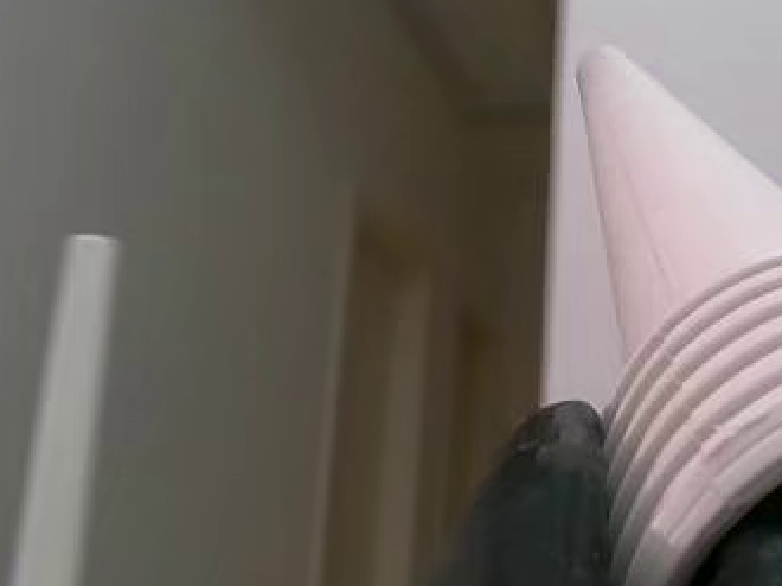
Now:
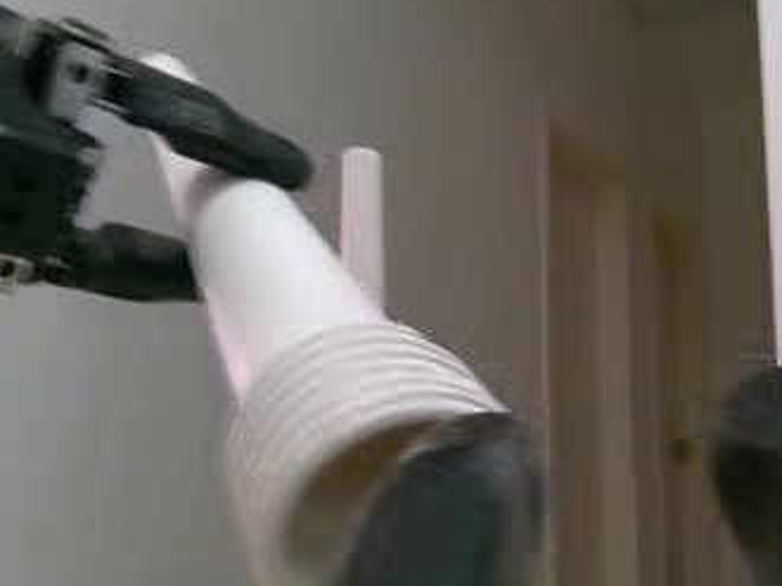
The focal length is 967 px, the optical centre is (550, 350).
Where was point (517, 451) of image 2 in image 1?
on the gripper
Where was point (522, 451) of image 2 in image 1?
on the gripper
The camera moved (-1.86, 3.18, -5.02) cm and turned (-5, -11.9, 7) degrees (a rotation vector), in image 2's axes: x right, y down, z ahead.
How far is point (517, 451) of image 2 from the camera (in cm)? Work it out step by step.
In image 1: it moves with the camera, so can't triangulate
Depth ~ 8.9 cm
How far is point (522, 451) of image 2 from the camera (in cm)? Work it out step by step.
In image 1: it moves with the camera, so can't triangulate
Depth ~ 9.1 cm
